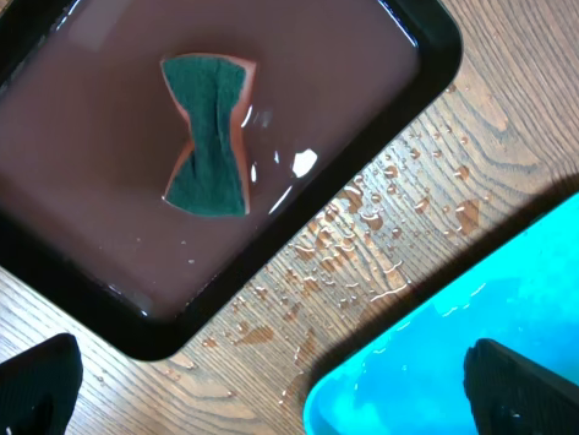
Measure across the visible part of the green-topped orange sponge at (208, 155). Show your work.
Actual size ≈ 9.0 cm
Edge pixels: (208, 54), (208, 216)
Size in pixels = 216 − 54 = 162 px
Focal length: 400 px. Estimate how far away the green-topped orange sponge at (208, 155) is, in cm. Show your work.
Distance = focal length × actual size ÷ size in pixels = 400 × 9.0 ÷ 162 = 22.2 cm
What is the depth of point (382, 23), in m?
0.237
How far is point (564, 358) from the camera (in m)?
0.324
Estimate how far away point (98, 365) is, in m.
0.294
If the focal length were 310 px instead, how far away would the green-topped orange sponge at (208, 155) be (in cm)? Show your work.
Distance = focal length × actual size ÷ size in pixels = 310 × 9.0 ÷ 162 = 17.2 cm
